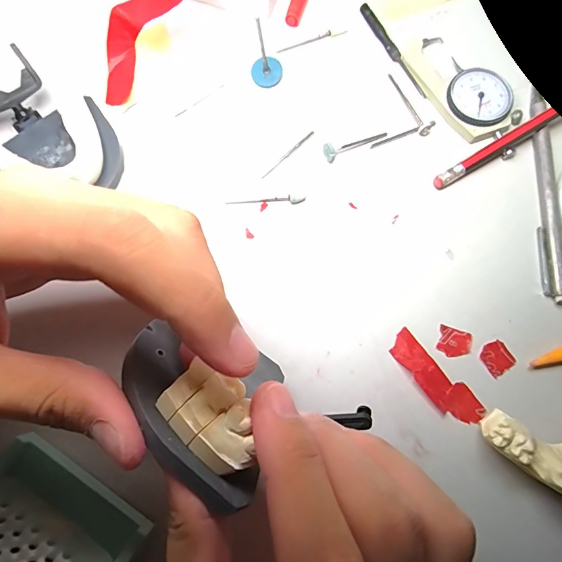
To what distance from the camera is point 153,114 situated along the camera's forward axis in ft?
0.77

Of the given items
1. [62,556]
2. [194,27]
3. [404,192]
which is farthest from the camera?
[194,27]

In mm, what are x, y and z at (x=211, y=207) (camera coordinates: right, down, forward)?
(-39, -42, 219)

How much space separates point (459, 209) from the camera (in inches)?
8.80

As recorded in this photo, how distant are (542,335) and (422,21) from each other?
0.21 m

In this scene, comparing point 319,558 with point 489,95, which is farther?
point 489,95

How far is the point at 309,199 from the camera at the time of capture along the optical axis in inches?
8.79

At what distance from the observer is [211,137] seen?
234 millimetres

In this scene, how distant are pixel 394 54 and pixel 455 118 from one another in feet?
0.19

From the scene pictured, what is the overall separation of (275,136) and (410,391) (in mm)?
163

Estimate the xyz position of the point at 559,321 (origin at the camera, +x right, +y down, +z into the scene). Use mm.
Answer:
(149, 22, 205)

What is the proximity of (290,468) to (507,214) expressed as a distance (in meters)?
0.20

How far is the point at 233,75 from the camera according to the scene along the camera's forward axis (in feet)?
0.80

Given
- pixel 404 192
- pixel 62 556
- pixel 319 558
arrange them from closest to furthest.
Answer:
pixel 319 558, pixel 62 556, pixel 404 192

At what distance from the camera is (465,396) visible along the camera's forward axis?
7.72 inches

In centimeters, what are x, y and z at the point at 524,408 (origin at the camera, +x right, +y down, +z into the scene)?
(12.4, 6.5, 19.5)

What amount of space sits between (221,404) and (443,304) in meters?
0.14

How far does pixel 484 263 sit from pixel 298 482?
0.17 meters

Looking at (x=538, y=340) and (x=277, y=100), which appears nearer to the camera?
(x=538, y=340)

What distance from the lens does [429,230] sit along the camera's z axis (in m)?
0.22

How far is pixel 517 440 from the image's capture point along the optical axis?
0.17 meters

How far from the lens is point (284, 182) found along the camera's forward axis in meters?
0.22

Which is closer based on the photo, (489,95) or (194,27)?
(489,95)
